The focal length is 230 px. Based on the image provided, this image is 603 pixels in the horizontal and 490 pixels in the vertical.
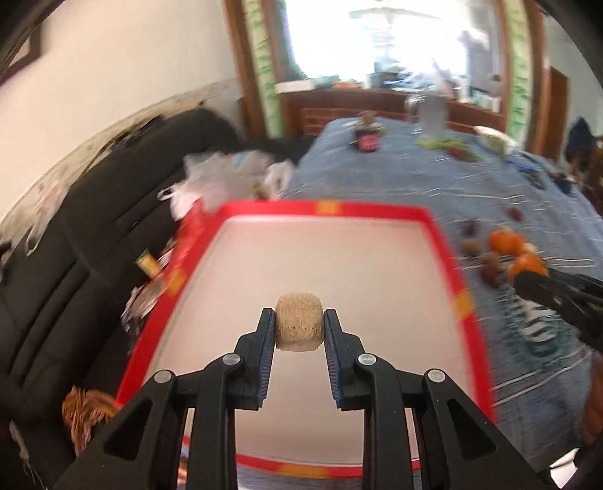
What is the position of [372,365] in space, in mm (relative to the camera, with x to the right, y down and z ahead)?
(26, 39, 73)

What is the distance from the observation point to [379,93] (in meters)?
0.847

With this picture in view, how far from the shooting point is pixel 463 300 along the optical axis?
0.515 feet

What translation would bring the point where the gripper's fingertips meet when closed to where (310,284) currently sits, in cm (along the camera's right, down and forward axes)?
(1.0, -0.8, 8.3)

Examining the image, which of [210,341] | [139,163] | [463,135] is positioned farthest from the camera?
[139,163]

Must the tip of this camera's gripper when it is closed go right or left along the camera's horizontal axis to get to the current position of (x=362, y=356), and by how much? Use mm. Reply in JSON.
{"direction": "right", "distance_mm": 24}

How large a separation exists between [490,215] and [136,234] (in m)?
1.019

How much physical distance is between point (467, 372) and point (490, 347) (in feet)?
0.153

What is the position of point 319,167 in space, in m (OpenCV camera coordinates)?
(0.036, -0.161, 0.404)

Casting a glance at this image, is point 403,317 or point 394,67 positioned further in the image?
point 394,67

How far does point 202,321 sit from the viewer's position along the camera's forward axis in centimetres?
18.8

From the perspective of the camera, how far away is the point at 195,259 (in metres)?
0.231

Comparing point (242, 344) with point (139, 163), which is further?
point (139, 163)

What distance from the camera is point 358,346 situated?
3.44 inches

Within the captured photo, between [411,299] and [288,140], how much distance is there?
1251 millimetres

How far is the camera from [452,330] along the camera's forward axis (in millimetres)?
160

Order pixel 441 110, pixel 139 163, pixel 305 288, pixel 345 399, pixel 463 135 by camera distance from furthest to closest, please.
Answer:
1. pixel 139 163
2. pixel 463 135
3. pixel 441 110
4. pixel 305 288
5. pixel 345 399

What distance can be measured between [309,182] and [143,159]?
2.662ft

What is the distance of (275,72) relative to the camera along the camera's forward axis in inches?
38.75

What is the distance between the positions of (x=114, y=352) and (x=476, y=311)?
892 millimetres

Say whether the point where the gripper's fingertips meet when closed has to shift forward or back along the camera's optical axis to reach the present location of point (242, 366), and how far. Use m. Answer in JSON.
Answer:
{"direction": "back", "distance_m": 0.055}

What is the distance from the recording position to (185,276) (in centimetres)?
21.3

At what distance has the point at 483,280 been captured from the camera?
7.68 inches

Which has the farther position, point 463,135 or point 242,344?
point 463,135

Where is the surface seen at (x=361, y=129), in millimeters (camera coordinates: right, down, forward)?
(129, -262, 425)

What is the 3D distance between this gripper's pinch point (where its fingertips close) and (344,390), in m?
0.066

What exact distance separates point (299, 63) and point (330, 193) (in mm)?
1309
